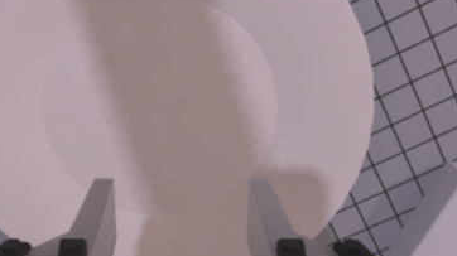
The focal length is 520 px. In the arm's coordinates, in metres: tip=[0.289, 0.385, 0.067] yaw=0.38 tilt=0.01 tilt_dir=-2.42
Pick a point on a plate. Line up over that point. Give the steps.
Plate: at (159, 85)
Spot straight below the gripper: (183, 92)
Offset right in the picture ≈ -0.013 m
Offset up in the picture ≈ 0.004 m
Picture right, in the arm's axes = (cos(yaw), sin(yaw)) = (cos(0.38), sin(0.38)) = (0.929, 0.371)
Picture up, in the arm's axes = (-sin(yaw), cos(yaw)) = (-0.371, 0.929)
Move = offset right * picture right + offset up * picture up = -0.013 * (0.929, 0.371) + 0.004 * (-0.371, 0.929) = (-0.014, -0.001) m
New position = tip + move = (0.289, 0.385) + (-0.014, -0.001) = (0.275, 0.384) m
Length of the move = sqrt((-0.014)^2 + (-0.001)^2) = 0.014 m
Lined up before the move (within 0.02 m)? 0.014 < 0.02, so yes
